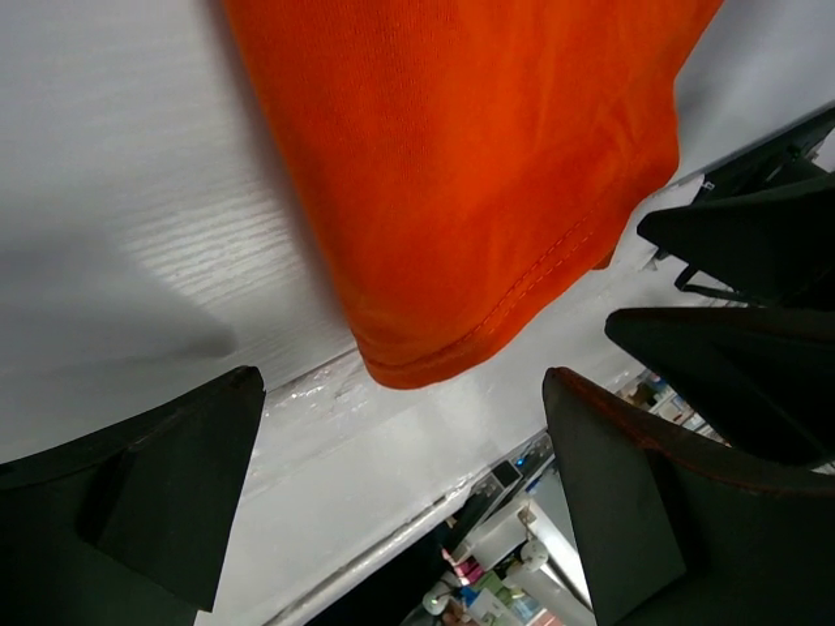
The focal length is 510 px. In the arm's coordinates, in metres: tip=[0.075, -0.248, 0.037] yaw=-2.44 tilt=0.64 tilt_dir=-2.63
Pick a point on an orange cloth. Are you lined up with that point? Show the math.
Orange cloth: at (474, 144)
Spot straight below the gripper: (384, 354)
Offset right in the image ~ 0.036 m
Offset up in the image ~ 0.053 m
Image right, in the arm's axes = (cos(yaw), sin(yaw)) = (cos(-2.44), sin(-2.44)) = (-0.764, -0.645)
Image up, in the arm's axes = (-sin(yaw), cos(yaw)) = (0.645, -0.764)
Move = offset right * image right + offset up * image up = 0.036 * (-0.764, -0.645) + 0.053 * (0.645, -0.764) = (0.007, -0.064) m
Target = tip + move = (0.075, -0.248) + (0.007, -0.064) = (0.082, -0.312) m
Length of the move = sqrt(0.007**2 + (-0.064)**2) = 0.064 m
Lined up (within 0.02 m)? 0.064 >= 0.02, so no
